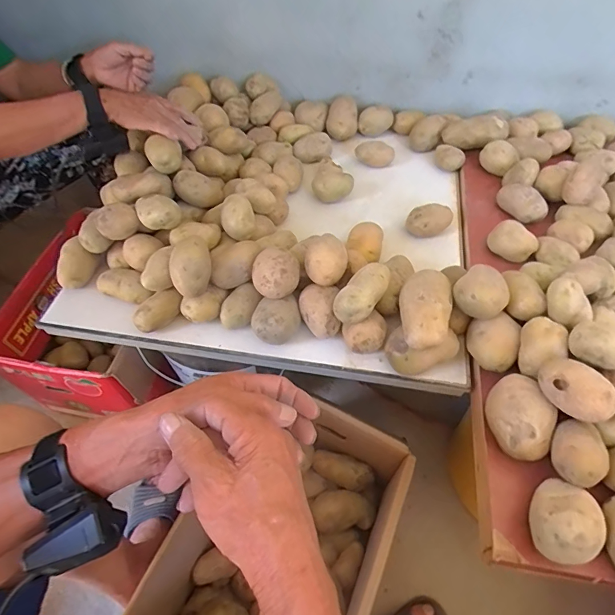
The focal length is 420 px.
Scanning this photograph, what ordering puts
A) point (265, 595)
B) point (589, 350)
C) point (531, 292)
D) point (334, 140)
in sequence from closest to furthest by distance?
point (265, 595) → point (589, 350) → point (531, 292) → point (334, 140)

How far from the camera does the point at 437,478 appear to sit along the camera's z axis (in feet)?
2.787

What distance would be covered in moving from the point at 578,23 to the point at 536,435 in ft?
2.229

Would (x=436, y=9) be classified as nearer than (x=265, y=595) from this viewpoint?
No

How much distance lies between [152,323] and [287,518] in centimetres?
37.2

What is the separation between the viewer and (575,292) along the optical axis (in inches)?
18.38

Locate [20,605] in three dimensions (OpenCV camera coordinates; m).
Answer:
(-0.271, 0.281, 0.394)

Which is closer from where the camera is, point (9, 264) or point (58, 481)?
point (58, 481)

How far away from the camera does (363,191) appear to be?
0.742m

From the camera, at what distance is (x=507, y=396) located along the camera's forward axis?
44.7cm

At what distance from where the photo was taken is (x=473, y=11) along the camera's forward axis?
0.677 metres

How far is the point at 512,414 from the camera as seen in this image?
1.430 feet

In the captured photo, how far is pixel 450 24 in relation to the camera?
70.3 cm

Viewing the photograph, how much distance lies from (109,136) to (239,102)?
263 millimetres

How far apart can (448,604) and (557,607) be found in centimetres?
17.2

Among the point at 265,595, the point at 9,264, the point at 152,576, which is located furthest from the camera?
the point at 9,264

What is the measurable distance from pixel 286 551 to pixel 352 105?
2.568 ft

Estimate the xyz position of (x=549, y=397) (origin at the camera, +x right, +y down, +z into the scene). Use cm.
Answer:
(24.7, 9.2, 42.5)

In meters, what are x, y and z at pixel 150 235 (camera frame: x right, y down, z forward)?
(-0.227, -0.105, 0.606)

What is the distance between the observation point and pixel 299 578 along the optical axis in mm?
240

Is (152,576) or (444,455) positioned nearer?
(152,576)

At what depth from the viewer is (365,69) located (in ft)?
2.640

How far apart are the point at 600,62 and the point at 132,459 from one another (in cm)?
92.2
